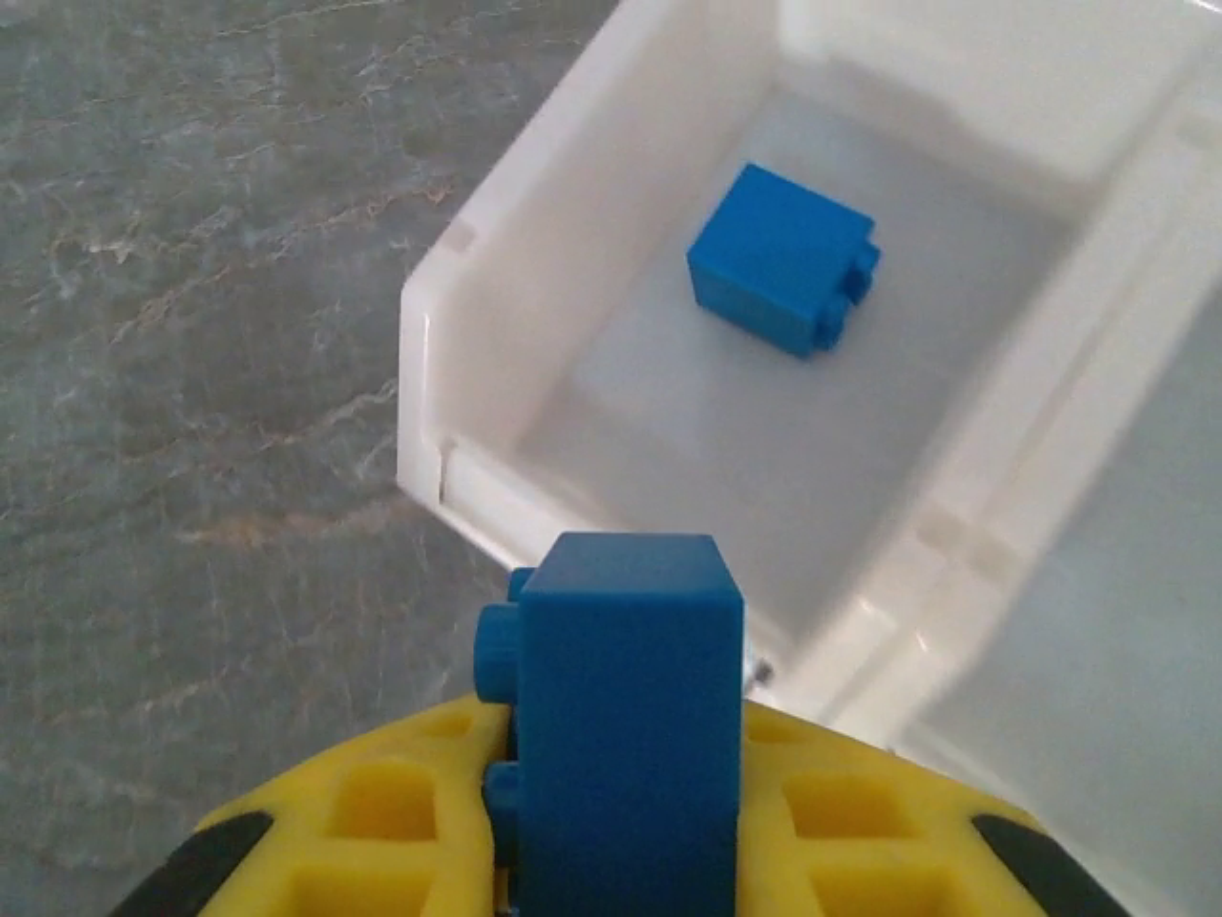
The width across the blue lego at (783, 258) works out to 48 millimetres.
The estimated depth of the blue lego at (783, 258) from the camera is 192 millimetres.
